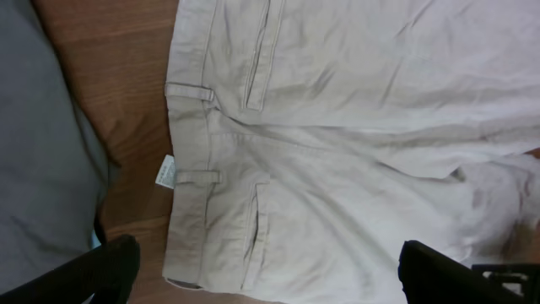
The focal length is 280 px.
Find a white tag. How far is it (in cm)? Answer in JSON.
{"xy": [164, 171], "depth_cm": 32.6}
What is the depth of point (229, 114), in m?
0.329
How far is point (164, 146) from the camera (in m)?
0.323
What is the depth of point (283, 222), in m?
0.361
